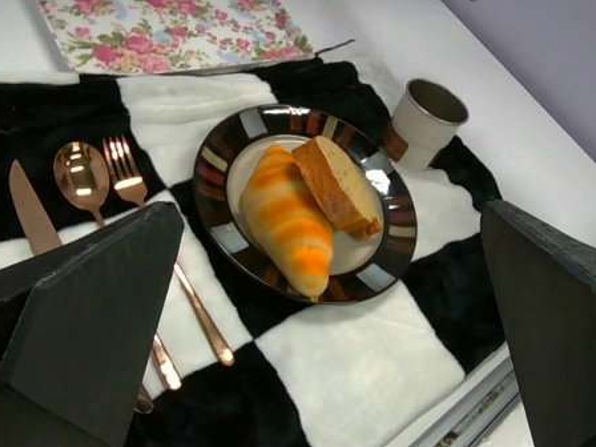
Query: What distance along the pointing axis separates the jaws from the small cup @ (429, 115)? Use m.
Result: 0.292 m
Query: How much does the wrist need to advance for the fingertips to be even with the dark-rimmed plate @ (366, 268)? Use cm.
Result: 13.6 cm
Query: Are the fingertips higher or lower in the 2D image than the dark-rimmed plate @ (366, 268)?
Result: Higher
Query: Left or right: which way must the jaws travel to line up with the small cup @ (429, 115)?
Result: Right
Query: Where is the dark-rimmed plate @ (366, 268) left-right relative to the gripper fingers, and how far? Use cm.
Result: 2.3 cm right
